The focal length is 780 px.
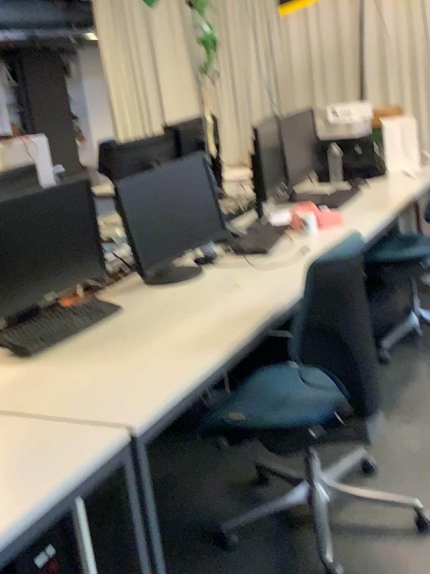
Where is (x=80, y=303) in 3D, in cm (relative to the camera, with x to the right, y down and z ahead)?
(-49, 6, 291)

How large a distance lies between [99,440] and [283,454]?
3.68 ft

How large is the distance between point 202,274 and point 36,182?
743mm

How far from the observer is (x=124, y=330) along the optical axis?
2597 millimetres

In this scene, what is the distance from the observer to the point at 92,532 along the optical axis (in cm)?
211

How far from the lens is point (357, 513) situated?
8.82 feet

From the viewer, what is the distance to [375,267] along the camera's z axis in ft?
10.8

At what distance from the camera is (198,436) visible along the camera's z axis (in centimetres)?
268

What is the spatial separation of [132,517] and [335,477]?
3.48 ft

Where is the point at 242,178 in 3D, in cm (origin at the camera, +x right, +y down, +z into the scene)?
(14, -53, 382)

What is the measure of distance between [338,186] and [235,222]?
100 cm

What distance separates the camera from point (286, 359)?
9.08 feet

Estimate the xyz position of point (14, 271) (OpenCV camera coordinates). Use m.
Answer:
(-0.63, -0.05, 2.49)

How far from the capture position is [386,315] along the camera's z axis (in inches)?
141

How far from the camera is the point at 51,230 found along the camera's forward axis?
2599mm

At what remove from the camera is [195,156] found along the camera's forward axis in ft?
10.9
